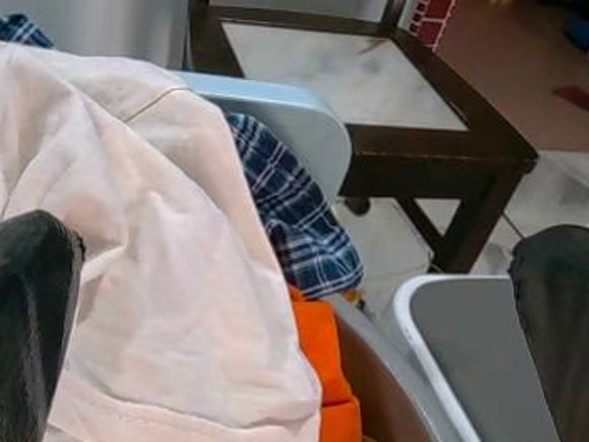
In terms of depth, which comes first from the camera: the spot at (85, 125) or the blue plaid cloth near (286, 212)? the spot at (85, 125)
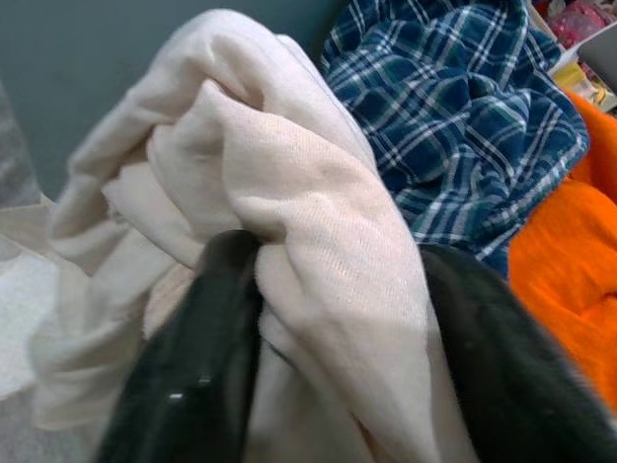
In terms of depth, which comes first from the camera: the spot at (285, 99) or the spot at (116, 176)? the spot at (285, 99)
